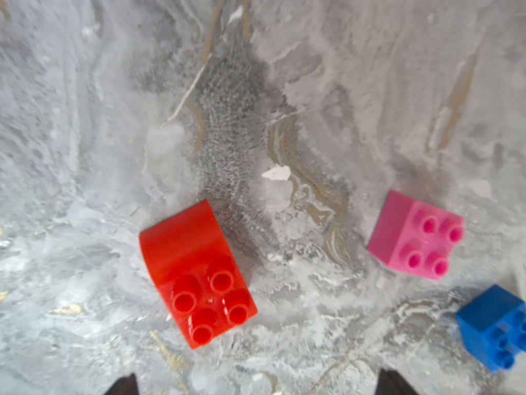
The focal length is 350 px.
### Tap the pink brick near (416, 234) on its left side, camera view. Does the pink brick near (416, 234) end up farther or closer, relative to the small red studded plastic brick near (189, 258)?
Farther.

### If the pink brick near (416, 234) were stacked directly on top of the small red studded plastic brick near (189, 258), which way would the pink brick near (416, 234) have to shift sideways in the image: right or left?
Left.

